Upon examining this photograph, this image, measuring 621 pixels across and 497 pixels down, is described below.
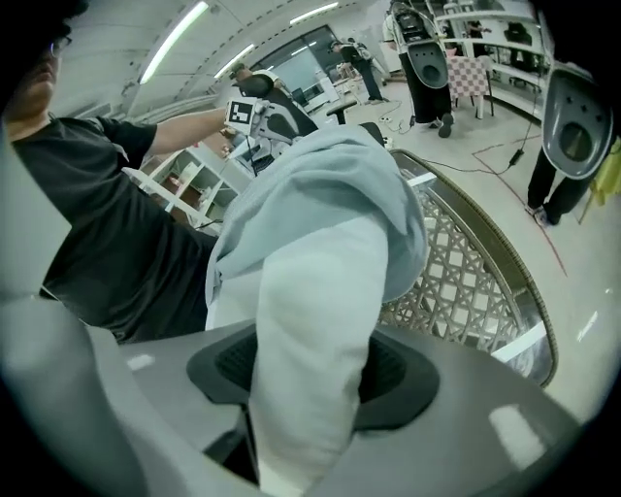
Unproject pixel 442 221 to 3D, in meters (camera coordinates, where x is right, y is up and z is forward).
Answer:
(0.270, 0.056, 0.237)

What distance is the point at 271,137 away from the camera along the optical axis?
33.7 centimetres

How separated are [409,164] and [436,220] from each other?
192mm

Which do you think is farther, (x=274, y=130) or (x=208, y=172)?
(x=208, y=172)

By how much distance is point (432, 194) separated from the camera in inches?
10.54

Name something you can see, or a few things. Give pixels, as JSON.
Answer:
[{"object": "pillowcase", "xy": [320, 183]}, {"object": "pillow", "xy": [310, 291]}]

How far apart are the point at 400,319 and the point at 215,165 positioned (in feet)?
10.363

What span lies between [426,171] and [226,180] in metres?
2.936

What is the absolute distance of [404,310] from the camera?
0.713 ft

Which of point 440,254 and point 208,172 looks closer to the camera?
point 440,254

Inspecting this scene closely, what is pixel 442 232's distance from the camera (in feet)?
0.756

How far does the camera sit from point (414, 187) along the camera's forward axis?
30.0 centimetres

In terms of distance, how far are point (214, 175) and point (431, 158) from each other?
3.060 metres

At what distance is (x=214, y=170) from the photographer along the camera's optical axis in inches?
82.56

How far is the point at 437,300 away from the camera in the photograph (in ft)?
0.635

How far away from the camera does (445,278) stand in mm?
199

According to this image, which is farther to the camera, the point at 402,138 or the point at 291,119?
the point at 402,138

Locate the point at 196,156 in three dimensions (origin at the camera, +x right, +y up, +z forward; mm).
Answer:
(-1868, 1504, 1778)
